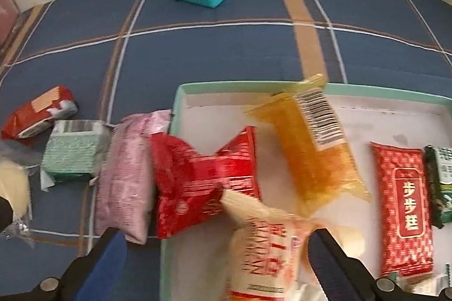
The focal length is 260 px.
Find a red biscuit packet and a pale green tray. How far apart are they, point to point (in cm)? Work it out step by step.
Red biscuit packet: pixel (191, 181), depth: about 15.7 cm
Pale green tray: pixel (365, 91), depth: about 20.4 cm
Gap across the image: about 16.6 cm
Depth gap = 20.4 - 15.7 = 4.7 cm
Total distance = sqrt(gap across the image^2 + depth gap^2) = sqrt(16.6^2 + 4.7^2) = 17.3 cm
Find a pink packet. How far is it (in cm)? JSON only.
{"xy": [125, 204], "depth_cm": 16.5}
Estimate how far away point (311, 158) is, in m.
0.163
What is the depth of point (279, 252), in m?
0.129
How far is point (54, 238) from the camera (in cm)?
19.5
